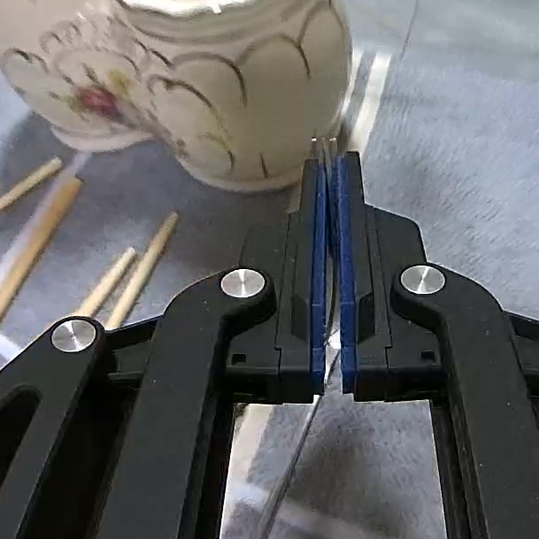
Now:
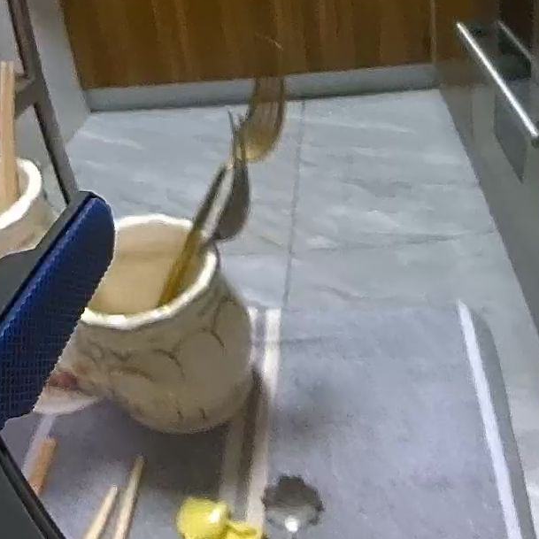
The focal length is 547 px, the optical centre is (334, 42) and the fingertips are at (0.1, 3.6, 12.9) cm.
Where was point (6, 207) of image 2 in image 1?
out of view
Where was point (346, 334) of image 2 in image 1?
[465, 97]
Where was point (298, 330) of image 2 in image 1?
[408, 85]
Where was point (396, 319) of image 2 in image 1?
[529, 93]
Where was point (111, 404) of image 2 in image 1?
[157, 142]
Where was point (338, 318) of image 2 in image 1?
[459, 77]
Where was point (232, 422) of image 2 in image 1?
[301, 183]
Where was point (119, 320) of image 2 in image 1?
[171, 3]
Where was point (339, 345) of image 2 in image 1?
[454, 112]
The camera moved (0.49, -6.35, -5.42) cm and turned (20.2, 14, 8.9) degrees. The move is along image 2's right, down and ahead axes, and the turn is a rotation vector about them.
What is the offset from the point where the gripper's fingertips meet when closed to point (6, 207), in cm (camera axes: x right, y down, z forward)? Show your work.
In image 1: out of view, so can't triangulate
Depth by eye ≈ 24.4 cm
Right of the camera ≈ -17.5 cm
Down from the camera ≈ 8.8 cm
Offset = (right, down, depth) − fingertips = (-17.5, 8.8, 24.4) − (0.1, 3.6, 12.9) = (-17.6, 5.2, 11.5) cm
Between the fingers? no
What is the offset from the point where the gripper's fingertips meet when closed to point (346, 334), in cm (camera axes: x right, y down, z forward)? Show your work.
In image 1: (465, 97)
Lens distortion: too large to triangulate
Depth by eye ≈ 29.3 cm
Right of the camera ≈ 0.7 cm
Down from the camera ≈ 17.4 cm
Offset = (right, down, depth) − fingertips = (0.7, 17.4, 29.3) − (0.1, 3.6, 12.9) = (0.6, 13.8, 16.4) cm
Between the fingers? no
